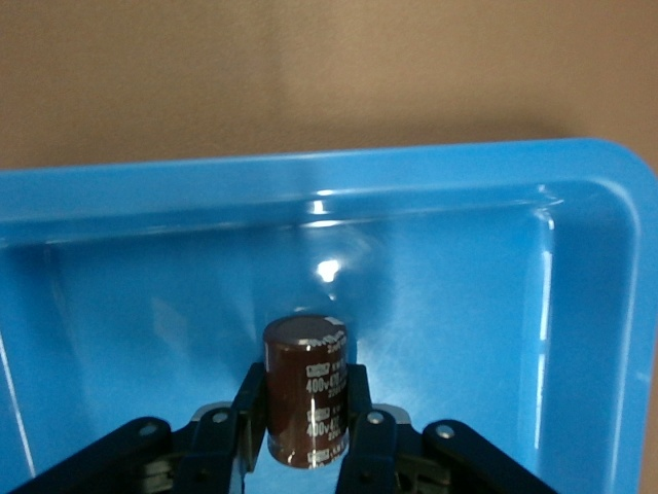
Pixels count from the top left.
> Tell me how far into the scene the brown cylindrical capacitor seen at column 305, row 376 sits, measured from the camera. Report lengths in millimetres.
129 mm.
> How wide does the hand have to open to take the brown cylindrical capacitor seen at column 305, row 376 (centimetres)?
2.7 cm.
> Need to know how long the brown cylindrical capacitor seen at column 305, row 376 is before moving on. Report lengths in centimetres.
5.2 cm.
